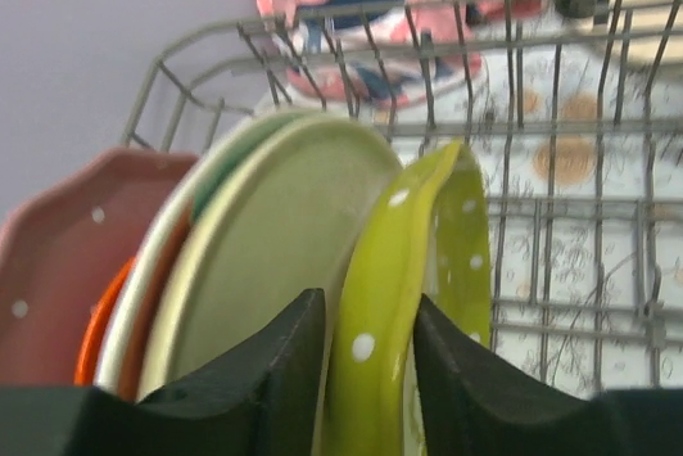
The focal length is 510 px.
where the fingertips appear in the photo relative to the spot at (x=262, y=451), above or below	Above.
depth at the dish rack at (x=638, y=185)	31.5 cm.
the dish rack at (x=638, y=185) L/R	Right.
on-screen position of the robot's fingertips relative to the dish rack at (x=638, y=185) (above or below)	Below.
